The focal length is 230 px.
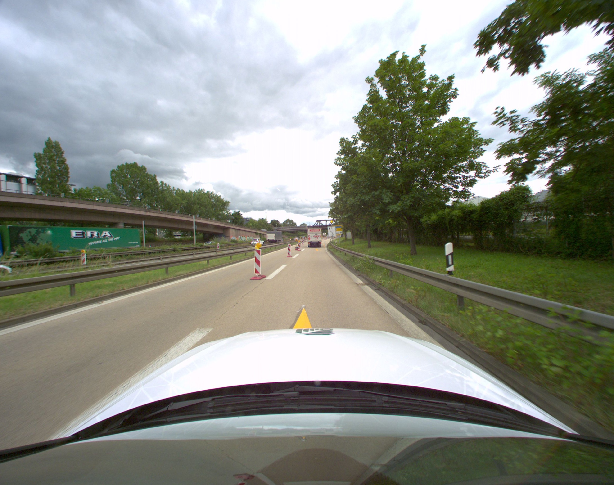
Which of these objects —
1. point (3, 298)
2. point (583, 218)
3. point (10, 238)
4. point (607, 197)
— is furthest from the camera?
point (10, 238)

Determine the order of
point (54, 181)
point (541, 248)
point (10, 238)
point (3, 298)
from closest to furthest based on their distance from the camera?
point (3, 298) < point (541, 248) < point (10, 238) < point (54, 181)

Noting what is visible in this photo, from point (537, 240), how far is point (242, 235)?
77.3 meters

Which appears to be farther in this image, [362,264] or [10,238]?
[10,238]

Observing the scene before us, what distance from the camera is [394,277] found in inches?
310

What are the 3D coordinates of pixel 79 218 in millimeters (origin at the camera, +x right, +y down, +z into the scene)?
(-37214, -3571, 36852)

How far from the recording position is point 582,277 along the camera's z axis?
591 cm

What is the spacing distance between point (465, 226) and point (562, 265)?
8.60 m

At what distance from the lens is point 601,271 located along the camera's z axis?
6528mm

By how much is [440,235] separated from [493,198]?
6.73 meters

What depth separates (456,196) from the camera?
13431 mm

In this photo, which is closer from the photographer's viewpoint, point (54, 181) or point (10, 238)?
point (10, 238)

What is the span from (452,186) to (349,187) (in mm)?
5997

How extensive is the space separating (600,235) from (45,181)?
234ft

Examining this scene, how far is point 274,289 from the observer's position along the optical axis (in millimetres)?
7591

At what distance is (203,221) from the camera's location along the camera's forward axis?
192 ft

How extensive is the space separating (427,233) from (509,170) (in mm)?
19121

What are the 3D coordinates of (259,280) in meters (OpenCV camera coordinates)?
(-2.13, 1.59, 9.51)

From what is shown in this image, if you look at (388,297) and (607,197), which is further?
(607,197)

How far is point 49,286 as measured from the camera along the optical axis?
560 cm

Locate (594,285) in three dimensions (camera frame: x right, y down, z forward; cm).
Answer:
(645, 99, 523)

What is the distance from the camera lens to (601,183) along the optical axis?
8.36m

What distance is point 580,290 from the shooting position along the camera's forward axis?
513 centimetres
